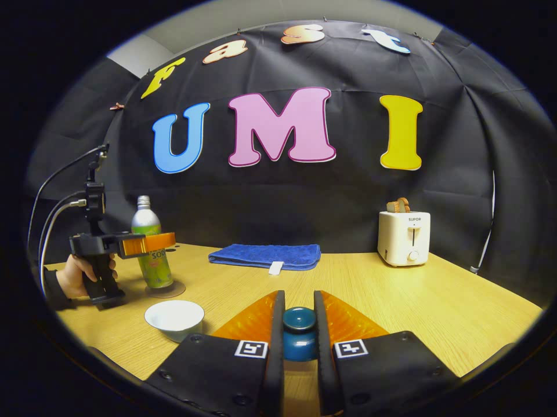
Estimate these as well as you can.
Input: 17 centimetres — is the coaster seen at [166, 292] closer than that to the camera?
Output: Nope.
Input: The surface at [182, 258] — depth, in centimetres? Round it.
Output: 62 centimetres.
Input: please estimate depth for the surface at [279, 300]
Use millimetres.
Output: 122 millimetres.
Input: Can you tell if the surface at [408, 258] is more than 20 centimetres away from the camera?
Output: Yep.
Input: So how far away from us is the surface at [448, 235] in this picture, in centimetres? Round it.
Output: 45 centimetres.
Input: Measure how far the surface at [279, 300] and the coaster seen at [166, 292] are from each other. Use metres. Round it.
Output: 0.35 metres.
